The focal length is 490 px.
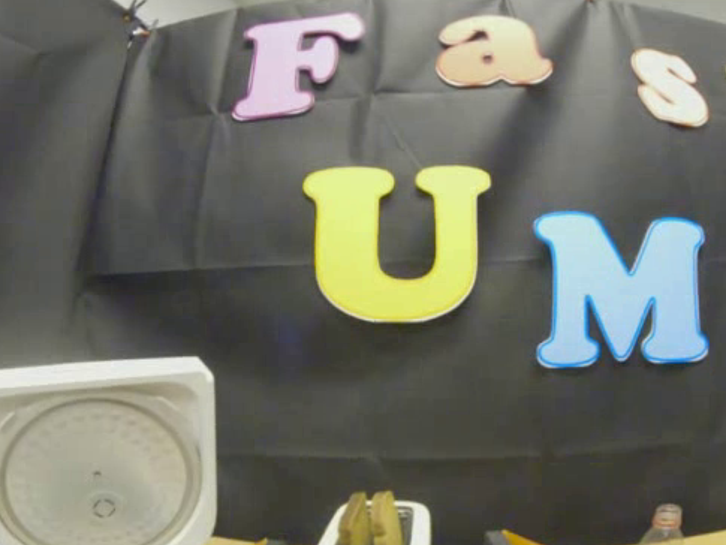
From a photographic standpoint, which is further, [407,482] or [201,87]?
[201,87]

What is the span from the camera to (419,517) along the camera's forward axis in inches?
22.96

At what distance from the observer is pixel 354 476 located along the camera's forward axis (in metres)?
0.844

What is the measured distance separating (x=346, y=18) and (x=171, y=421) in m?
1.104

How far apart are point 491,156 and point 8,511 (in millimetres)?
998

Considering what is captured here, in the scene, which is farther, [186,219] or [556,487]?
[186,219]

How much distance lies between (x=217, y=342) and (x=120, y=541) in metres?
0.561

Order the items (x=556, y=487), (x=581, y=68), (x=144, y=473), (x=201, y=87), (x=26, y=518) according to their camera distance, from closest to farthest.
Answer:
1. (x=26, y=518)
2. (x=144, y=473)
3. (x=556, y=487)
4. (x=581, y=68)
5. (x=201, y=87)

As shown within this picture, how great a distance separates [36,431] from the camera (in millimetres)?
329

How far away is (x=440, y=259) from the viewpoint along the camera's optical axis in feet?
2.935

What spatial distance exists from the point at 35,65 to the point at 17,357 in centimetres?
74.8

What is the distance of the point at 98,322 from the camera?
38.20 inches

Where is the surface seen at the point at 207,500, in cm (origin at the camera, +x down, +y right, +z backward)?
(28.7, -18.1, -46.2)

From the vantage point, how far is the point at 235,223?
0.973 m

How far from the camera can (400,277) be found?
35.83 inches

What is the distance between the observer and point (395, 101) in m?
0.984

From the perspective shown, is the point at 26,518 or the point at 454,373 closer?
the point at 26,518

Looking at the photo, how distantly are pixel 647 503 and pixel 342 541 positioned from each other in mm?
645

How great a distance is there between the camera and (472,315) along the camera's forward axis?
0.867 metres

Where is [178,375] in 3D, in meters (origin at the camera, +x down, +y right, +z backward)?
(0.106, -0.176, -0.420)

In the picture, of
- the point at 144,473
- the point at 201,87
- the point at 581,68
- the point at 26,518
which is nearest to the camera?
the point at 26,518

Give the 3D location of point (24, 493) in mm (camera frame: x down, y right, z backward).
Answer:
(217, -322, -316)

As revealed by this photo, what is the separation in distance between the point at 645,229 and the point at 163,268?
3.252 ft
